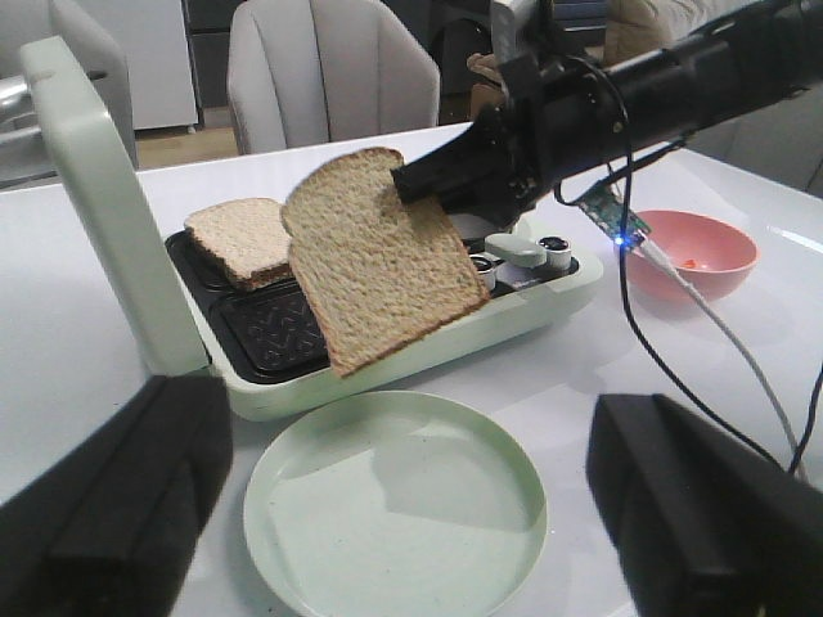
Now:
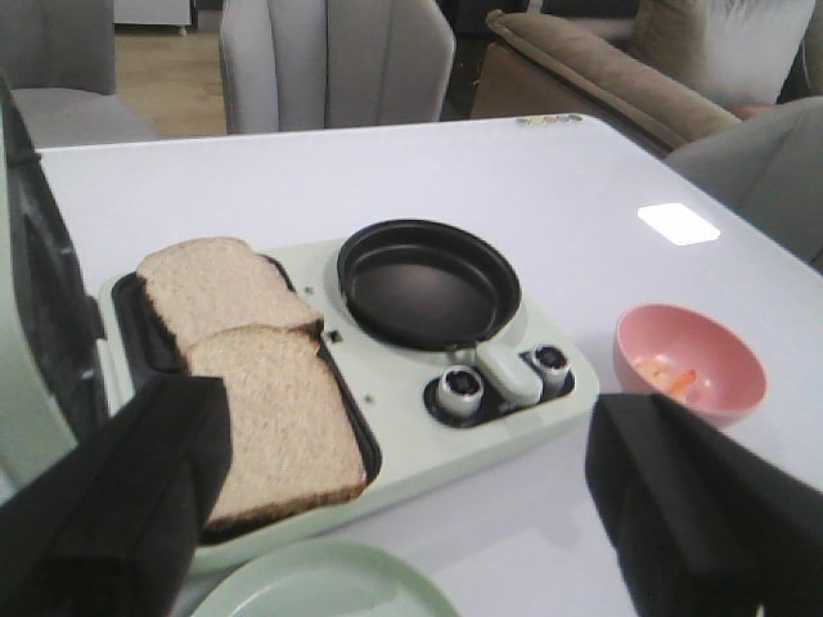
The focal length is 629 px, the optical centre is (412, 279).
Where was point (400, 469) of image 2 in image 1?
hidden
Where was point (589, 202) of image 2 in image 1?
hidden
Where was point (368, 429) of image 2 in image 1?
hidden
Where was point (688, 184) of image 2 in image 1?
hidden
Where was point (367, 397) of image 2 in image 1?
hidden
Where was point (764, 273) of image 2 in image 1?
[752, 196]
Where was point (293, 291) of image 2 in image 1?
hidden
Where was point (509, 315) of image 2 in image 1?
[513, 221]
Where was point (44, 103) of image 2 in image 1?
hidden
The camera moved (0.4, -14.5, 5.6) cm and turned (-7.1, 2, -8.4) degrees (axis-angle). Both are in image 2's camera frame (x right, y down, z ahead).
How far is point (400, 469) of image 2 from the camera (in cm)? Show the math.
Match in image 1: hidden, so can't triangulate
Depth ≈ 41.7 cm
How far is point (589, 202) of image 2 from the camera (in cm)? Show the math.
Match in image 1: hidden, so can't triangulate
Depth ≈ 87.4 cm
